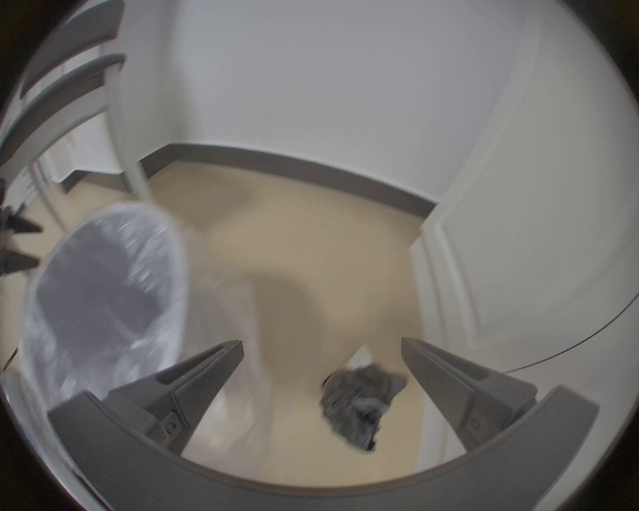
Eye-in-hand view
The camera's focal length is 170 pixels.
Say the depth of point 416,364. Maybe 75 millimeters.
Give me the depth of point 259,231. I'd estimate 442 millimeters.
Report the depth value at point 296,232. 466 millimeters from the camera.
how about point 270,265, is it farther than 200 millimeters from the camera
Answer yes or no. yes
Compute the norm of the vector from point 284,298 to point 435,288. roughly 332 millimeters
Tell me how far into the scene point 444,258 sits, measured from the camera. It's about 320 millimeters away.
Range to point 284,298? I'd estimate 347 millimeters.
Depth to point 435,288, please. 341 millimeters or so.
